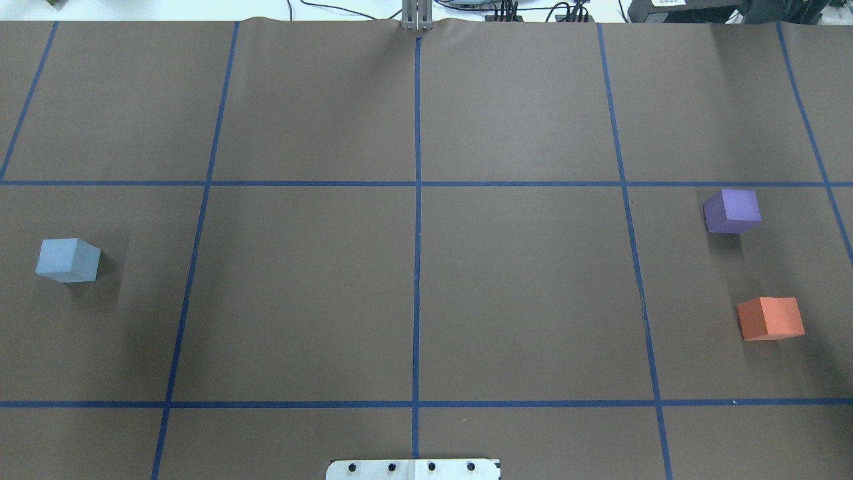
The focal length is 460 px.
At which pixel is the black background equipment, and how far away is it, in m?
(752, 12), 1.147 m
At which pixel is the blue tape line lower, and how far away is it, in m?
(2, 403), 0.743 m
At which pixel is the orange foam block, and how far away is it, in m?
(761, 319), 0.758 m
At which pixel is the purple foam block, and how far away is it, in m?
(729, 211), 0.822 m
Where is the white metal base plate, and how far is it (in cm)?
(417, 469), 70.5 cm
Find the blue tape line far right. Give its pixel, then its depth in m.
(834, 205), 0.896 m
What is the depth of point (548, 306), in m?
0.820
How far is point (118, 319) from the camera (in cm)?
79.7
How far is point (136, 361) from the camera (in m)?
0.777
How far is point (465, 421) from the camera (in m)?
0.750
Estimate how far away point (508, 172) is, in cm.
90.9
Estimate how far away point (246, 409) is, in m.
0.754
